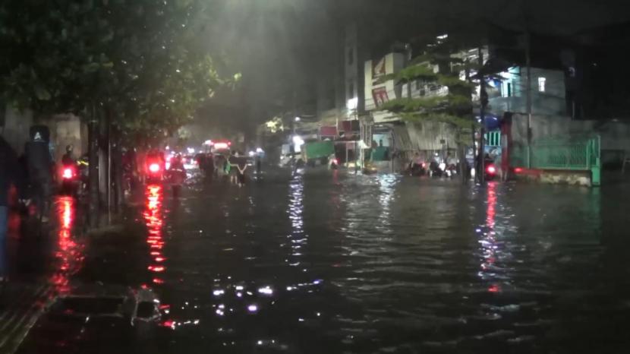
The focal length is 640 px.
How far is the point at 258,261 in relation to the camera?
9445mm

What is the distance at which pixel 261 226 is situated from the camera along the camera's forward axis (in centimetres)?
1351

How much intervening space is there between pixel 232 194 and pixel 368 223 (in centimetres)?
978

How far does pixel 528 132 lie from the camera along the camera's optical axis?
97.2ft

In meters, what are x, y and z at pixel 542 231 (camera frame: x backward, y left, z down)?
(-12.34, -4.38, 1.05)

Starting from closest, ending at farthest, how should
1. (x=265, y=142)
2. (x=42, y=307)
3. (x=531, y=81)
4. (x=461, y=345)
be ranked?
(x=461, y=345)
(x=42, y=307)
(x=531, y=81)
(x=265, y=142)

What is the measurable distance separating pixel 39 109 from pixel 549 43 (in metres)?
36.0

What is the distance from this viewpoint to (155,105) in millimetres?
13344

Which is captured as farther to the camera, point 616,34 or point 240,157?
point 616,34

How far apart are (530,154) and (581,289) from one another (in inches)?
883

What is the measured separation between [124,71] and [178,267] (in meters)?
3.37

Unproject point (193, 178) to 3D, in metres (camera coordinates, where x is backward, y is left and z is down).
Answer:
(-36.81, 7.01, 0.07)

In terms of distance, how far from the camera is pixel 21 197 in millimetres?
13391

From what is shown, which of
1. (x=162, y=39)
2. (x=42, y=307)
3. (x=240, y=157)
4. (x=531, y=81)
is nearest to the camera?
(x=42, y=307)

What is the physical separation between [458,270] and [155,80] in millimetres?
6279

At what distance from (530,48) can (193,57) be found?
103ft

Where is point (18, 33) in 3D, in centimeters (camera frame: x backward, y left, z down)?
(-822, 381, -184)

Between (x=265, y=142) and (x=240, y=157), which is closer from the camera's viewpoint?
(x=240, y=157)

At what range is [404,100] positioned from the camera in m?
33.0

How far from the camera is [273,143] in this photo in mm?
74500

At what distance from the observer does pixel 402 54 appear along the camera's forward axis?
46875mm

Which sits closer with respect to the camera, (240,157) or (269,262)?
(269,262)

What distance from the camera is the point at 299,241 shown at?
11.3 m
